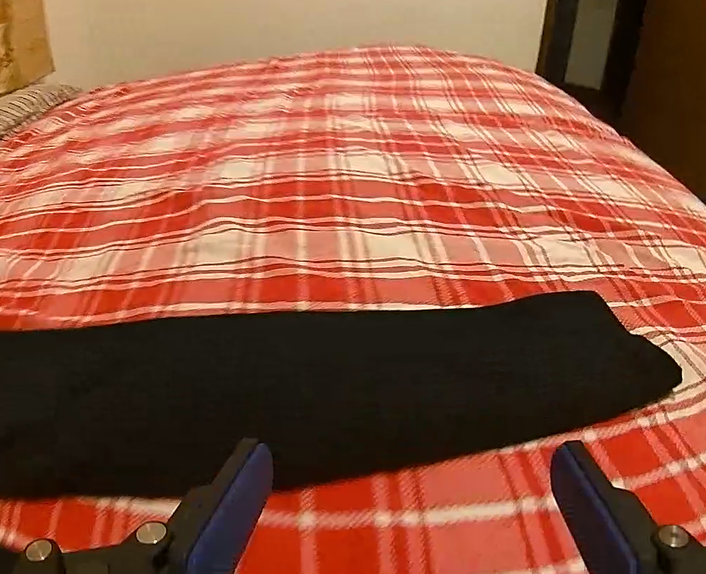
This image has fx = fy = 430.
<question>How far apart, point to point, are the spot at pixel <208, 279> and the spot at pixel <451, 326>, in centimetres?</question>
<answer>20.6 cm.</answer>
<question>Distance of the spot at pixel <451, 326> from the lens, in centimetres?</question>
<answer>30.3 cm.</answer>
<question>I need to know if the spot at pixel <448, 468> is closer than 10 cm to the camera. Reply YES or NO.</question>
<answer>NO.</answer>
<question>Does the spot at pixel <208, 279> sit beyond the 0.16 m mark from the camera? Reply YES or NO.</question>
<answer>YES.</answer>
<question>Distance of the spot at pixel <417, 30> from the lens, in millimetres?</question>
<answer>1912 mm.</answer>
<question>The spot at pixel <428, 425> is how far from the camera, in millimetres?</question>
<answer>234 mm.</answer>
